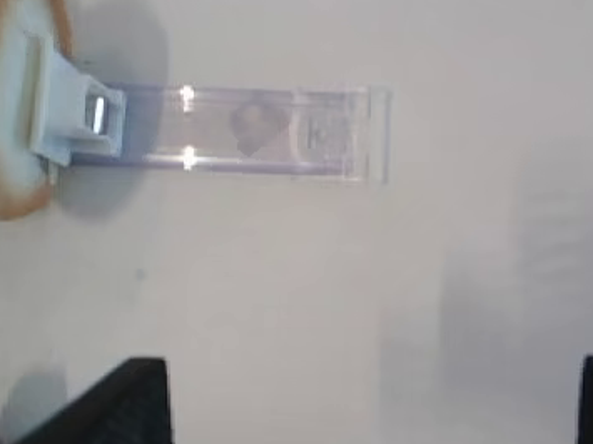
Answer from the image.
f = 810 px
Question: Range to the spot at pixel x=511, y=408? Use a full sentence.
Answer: In camera coordinates, the spot at pixel x=511, y=408 has a depth of 31.1 cm.

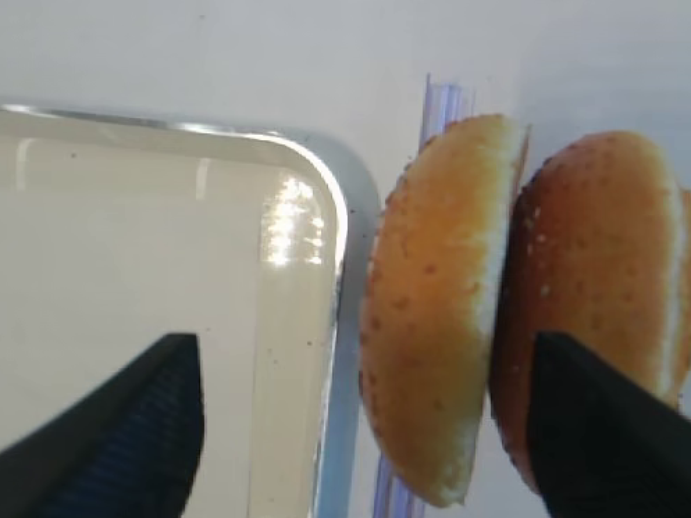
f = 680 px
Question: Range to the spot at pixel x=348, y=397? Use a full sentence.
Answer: In camera coordinates, the spot at pixel x=348, y=397 has a depth of 24.4 cm.

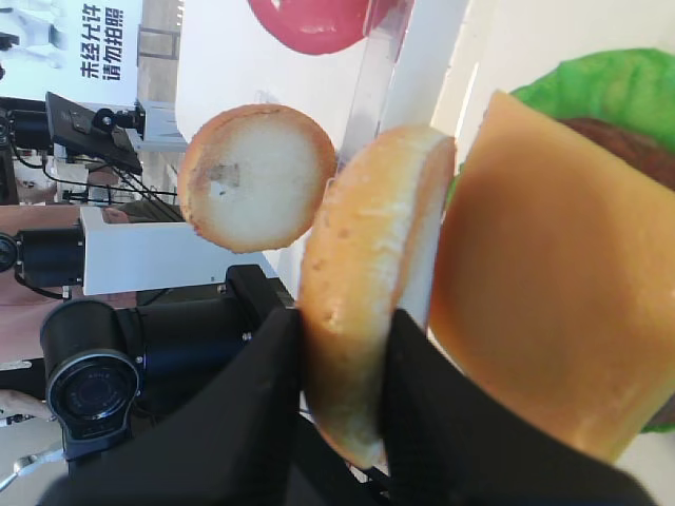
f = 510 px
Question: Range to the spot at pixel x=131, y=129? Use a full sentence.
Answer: In camera coordinates, the spot at pixel x=131, y=129 has a depth of 118.5 cm.

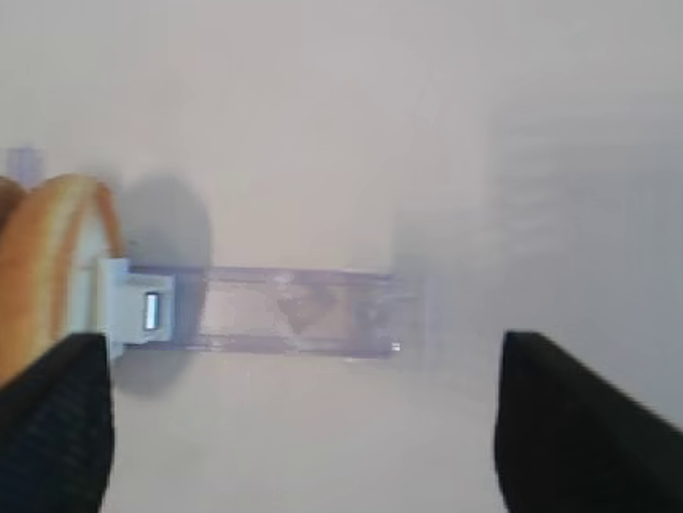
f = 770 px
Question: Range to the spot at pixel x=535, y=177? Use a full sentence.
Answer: In camera coordinates, the spot at pixel x=535, y=177 has a depth of 30.8 cm.

